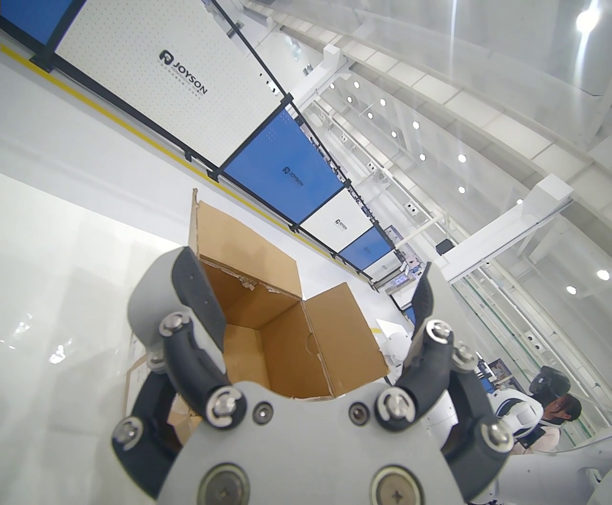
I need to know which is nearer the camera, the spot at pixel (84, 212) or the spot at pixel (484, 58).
The spot at pixel (84, 212).
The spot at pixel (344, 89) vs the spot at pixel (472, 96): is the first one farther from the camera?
Yes.
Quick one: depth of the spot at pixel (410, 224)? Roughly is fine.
6.1 m.
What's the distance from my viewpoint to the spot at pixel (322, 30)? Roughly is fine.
5.9 m.
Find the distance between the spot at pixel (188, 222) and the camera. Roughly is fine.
1.7 m.
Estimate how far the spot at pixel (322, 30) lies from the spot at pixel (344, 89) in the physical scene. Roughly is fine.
1.6 m.
